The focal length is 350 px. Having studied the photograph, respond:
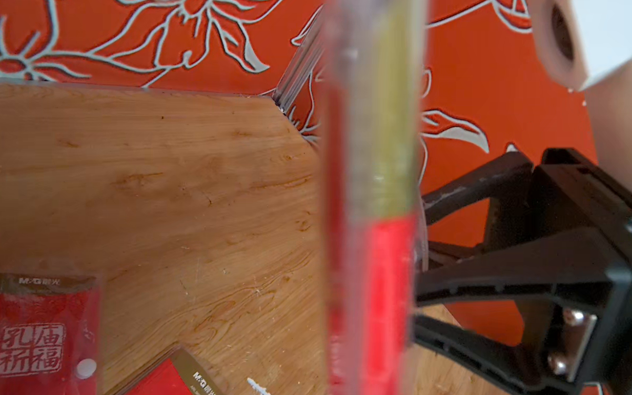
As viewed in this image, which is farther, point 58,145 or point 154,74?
point 154,74

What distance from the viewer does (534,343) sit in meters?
0.12

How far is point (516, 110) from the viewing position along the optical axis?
0.57 m

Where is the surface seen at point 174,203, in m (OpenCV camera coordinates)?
(-0.165, 0.007, 0.449)

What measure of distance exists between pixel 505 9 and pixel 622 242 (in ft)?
1.90

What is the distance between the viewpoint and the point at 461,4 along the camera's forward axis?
0.59 m

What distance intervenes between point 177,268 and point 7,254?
13.0cm

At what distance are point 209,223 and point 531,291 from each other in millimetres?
401

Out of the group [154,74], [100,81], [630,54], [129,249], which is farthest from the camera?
[154,74]

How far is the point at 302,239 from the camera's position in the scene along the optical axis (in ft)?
1.75

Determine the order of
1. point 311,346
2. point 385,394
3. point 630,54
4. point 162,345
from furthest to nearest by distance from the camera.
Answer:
1. point 311,346
2. point 162,345
3. point 630,54
4. point 385,394

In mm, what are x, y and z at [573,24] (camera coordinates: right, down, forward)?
(82, -51, 103)

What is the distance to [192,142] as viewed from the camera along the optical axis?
539 millimetres

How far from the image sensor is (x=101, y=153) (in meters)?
0.44

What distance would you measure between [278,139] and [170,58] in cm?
20.8

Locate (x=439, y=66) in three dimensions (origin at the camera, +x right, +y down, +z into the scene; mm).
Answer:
(229, -226, 629)

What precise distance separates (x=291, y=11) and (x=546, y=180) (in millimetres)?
630

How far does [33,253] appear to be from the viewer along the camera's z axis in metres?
0.33

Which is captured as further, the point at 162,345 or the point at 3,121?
the point at 3,121

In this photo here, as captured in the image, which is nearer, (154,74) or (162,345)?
(162,345)

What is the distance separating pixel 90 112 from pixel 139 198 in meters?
0.13

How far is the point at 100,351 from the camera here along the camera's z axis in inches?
12.21

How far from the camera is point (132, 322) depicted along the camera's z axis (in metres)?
0.34
